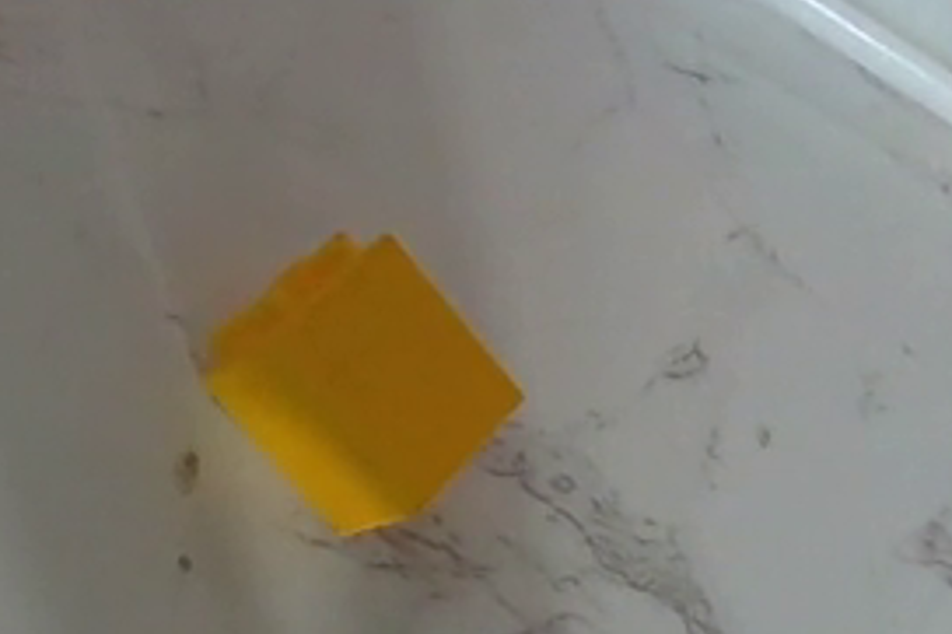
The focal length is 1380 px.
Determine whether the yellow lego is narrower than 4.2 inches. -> yes
